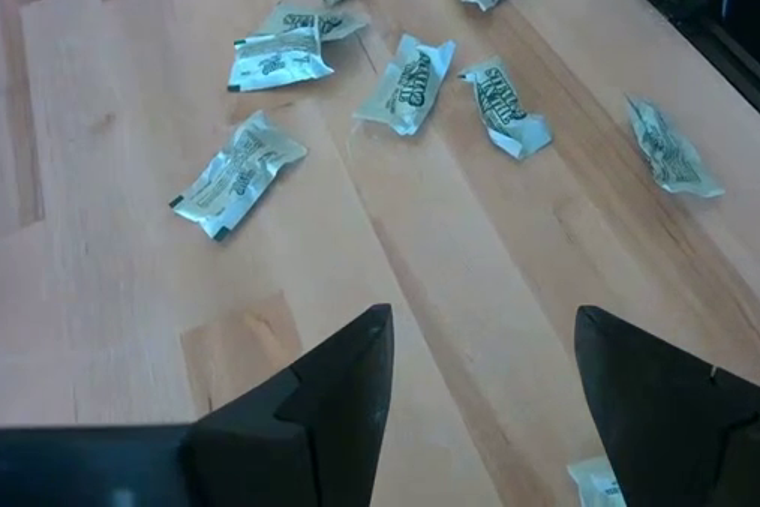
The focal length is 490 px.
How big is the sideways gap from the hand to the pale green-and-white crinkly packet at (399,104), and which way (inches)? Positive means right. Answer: -1.2
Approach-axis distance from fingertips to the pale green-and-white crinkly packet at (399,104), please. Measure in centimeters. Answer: 14.1
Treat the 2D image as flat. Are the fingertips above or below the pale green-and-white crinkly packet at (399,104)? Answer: below
